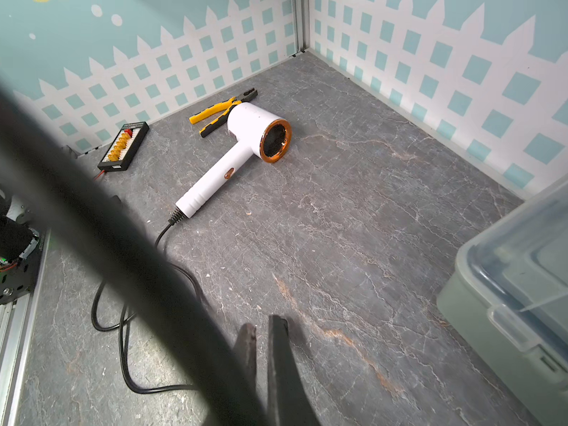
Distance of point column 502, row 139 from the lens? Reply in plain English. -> Looking through the camera, point column 502, row 139 is about 38.4 cm away.
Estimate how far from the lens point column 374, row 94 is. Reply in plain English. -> The distance from the camera to point column 374, row 94 is 54.9 cm.
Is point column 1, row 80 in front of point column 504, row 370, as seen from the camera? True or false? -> false
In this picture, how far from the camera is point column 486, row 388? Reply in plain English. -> Point column 486, row 388 appears at a camera distance of 25.6 cm.
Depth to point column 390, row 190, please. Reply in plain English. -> The distance between the lens and point column 390, row 190 is 38.6 cm.
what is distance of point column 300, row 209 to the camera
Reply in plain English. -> Point column 300, row 209 lies at roughly 38.6 cm from the camera.
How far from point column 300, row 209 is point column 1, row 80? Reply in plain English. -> The estimated distance from point column 300, row 209 to point column 1, row 80 is 69.2 cm.
